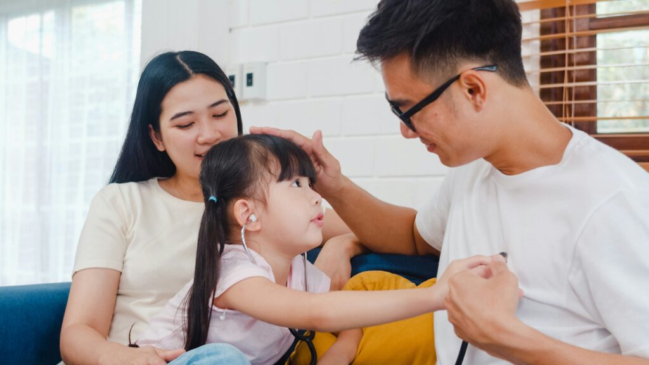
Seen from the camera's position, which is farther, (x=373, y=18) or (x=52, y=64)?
(x=52, y=64)

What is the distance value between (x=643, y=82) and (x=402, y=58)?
123cm

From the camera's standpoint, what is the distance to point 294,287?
1.55 metres

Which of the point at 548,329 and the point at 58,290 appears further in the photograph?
the point at 58,290

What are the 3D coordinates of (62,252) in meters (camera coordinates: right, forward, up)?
(-1.53, 3.82, -0.41)

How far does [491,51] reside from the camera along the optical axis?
1.31 meters

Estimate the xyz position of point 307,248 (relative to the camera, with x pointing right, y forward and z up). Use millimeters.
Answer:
(-40, 1488, -151)

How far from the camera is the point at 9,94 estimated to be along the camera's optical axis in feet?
13.3

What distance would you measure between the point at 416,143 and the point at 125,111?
190 centimetres

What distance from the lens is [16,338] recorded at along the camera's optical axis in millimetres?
1685

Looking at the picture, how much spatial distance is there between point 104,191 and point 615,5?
6.34ft

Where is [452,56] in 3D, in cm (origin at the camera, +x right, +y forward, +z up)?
(26, 130, 25)

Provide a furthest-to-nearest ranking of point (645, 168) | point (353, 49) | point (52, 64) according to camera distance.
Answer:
point (52, 64) → point (353, 49) → point (645, 168)

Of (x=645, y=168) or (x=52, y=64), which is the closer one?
(x=645, y=168)

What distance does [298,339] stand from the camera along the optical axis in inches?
58.4

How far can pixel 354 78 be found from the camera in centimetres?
257

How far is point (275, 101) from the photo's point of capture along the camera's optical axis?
9.04ft

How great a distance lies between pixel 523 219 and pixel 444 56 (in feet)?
1.22

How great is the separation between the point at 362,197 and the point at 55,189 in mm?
2688

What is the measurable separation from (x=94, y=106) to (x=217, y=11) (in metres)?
1.29

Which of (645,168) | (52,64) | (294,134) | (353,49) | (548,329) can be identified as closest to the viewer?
(548,329)

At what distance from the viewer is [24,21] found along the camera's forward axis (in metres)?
4.04

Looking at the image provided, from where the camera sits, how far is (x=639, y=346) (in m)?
1.11
